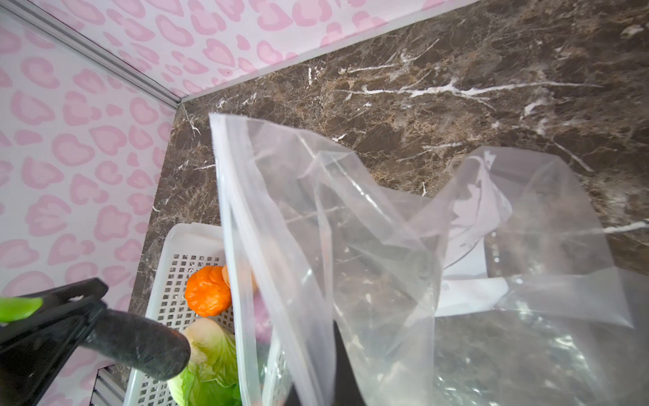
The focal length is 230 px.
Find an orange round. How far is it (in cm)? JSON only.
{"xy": [208, 296], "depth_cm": 36.5}
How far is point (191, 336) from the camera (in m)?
0.333
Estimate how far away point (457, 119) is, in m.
0.305
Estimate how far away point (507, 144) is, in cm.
27.2
